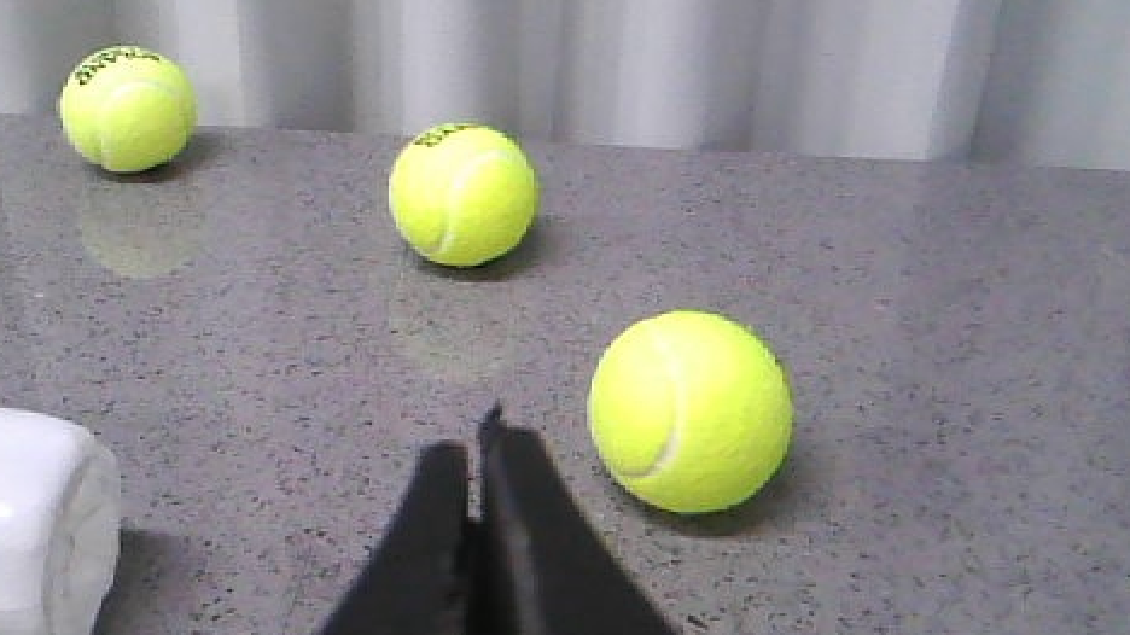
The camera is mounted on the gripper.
To grasp the tennis ball located at (691, 409), the gripper must open about 6.5 cm.
